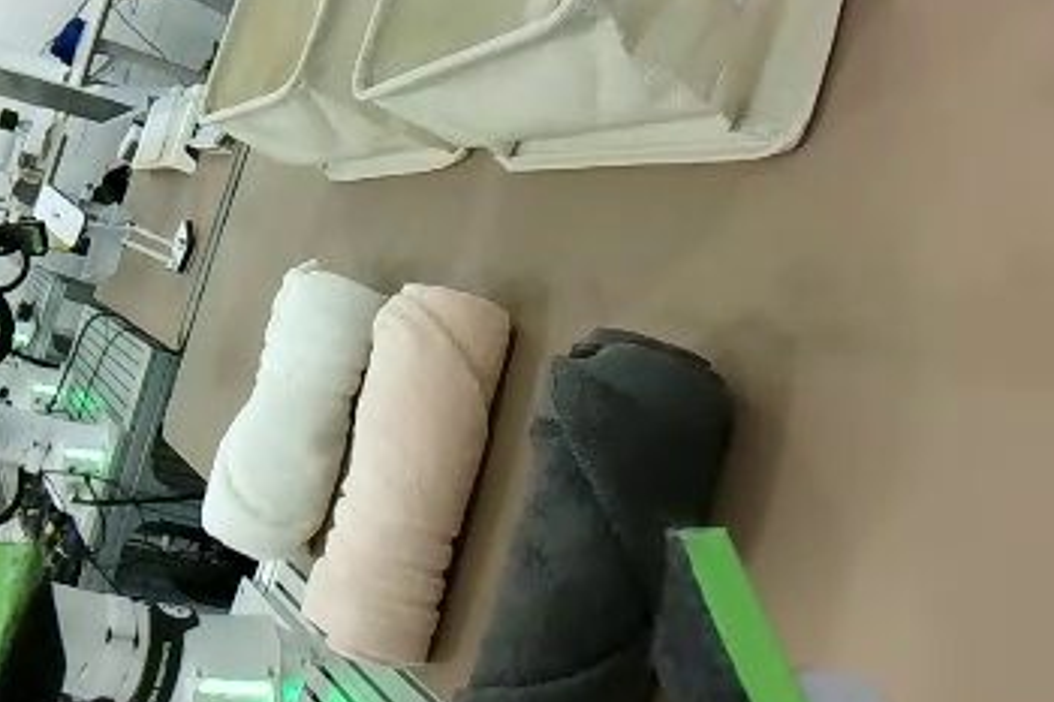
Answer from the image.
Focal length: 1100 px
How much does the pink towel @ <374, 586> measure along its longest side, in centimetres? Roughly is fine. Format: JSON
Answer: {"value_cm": 21}
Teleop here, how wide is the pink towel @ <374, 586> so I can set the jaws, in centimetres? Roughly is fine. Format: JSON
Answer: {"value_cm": 7}
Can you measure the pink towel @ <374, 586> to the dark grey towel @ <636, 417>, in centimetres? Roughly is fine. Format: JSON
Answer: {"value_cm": 23}
